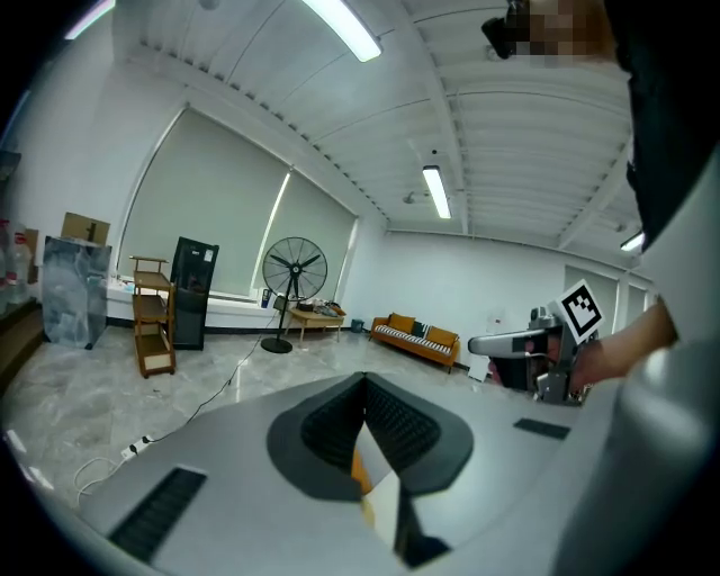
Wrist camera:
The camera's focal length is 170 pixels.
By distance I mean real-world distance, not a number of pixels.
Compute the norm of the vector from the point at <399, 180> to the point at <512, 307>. 3.13 metres
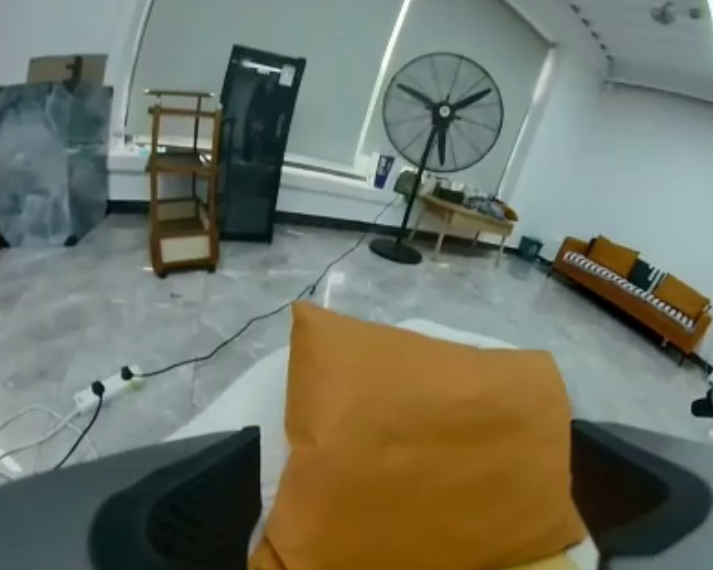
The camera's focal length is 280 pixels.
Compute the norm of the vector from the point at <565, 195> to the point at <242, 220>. 3.69 metres
